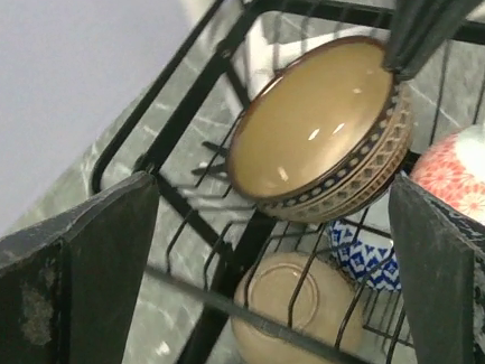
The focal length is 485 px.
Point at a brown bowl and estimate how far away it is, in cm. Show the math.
Position in the image: (322, 127)
Endpoints: (232, 184), (407, 91)
Apparent span = √((407 - 232)² + (184 - 91)²) = 198 px
Real span ≈ 10.1 cm
Distance from the camera = focal length · real span / apparent span = 485 · 10.1 / 198 = 24.7 cm
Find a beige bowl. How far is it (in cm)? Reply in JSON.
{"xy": [269, 289], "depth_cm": 38.6}
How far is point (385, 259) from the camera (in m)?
0.399
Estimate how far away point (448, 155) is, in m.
0.221
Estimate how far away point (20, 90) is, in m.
0.549
